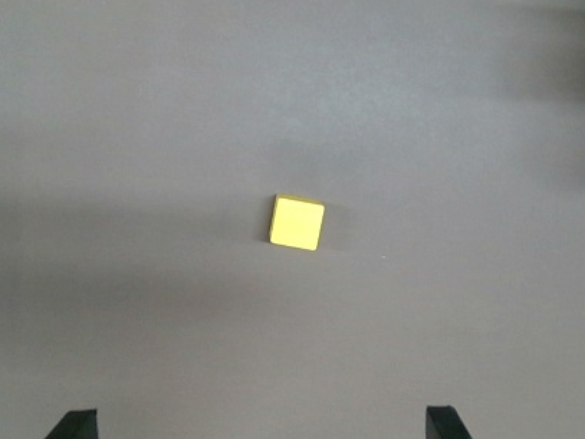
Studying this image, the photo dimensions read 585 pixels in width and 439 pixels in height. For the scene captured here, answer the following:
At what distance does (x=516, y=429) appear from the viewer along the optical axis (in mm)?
683

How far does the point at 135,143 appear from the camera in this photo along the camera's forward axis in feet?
2.010

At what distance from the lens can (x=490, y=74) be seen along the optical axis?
616 mm

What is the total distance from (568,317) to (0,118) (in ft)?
2.263

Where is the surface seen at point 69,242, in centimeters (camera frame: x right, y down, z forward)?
(-25.0, 2.6, 62.6)

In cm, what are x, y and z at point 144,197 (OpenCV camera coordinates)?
(-16.5, -2.4, 62.2)

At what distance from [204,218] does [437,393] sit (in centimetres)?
35.0

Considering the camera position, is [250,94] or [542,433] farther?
[542,433]

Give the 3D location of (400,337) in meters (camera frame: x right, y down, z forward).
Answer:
(0.128, 0.140, 0.659)

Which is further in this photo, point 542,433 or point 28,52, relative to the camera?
point 542,433

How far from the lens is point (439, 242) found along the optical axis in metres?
0.643

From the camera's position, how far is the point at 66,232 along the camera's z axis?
625 millimetres

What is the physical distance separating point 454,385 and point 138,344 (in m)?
0.380

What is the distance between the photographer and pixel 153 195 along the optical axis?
622 millimetres

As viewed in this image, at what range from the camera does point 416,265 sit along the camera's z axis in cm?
64.6

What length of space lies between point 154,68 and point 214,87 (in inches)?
2.66

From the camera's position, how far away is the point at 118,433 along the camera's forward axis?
664mm

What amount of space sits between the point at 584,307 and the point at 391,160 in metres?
0.297

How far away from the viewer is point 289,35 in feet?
1.974

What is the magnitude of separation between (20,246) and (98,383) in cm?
18.1

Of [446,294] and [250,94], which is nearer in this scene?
[250,94]
